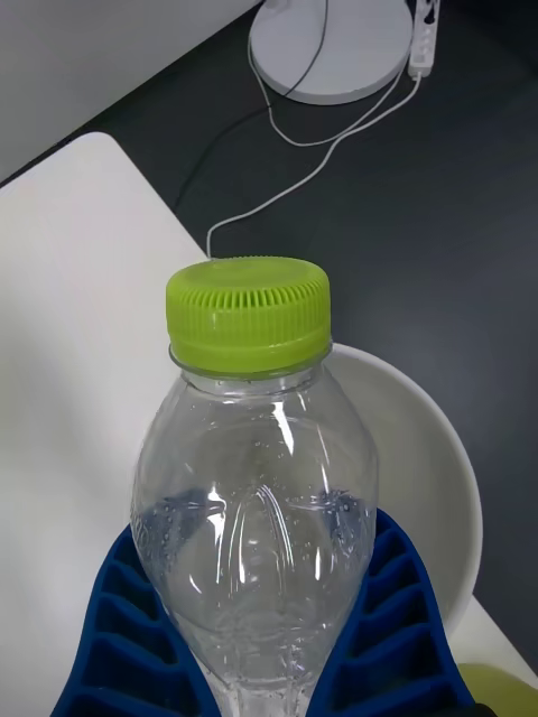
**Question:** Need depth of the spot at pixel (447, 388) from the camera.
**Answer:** 1.220 meters.

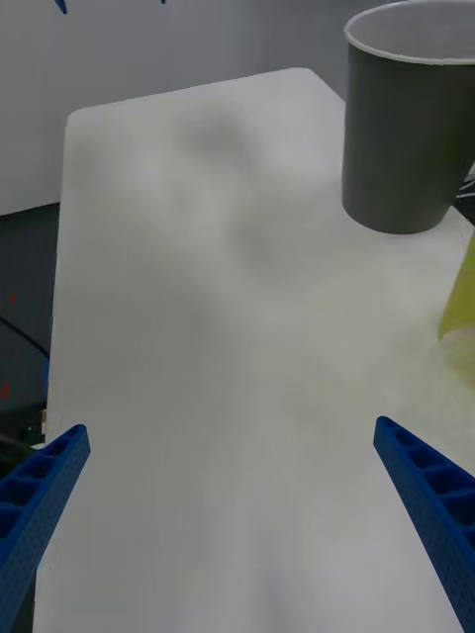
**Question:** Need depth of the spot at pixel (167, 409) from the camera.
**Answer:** 0.414 meters.

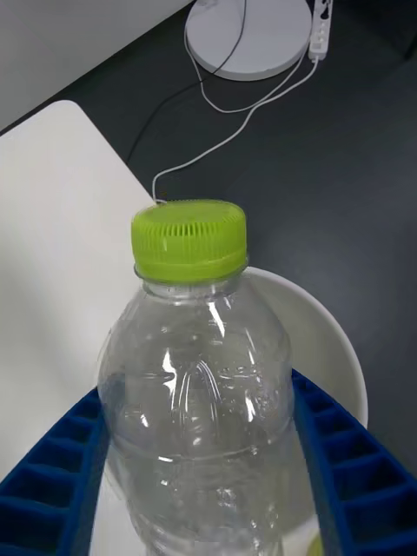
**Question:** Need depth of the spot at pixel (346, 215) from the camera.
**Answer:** 1.314 meters.

